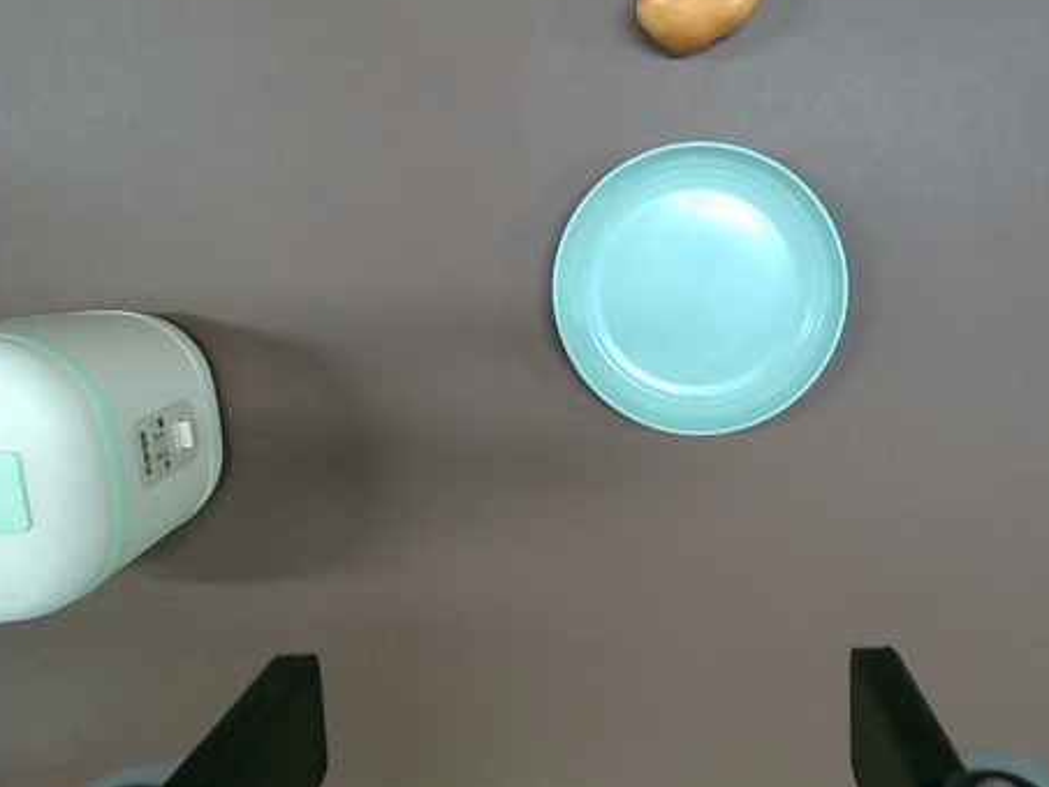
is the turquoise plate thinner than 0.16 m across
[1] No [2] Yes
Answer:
1
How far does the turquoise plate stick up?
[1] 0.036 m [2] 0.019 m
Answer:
2
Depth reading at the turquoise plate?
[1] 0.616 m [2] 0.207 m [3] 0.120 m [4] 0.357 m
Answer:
1
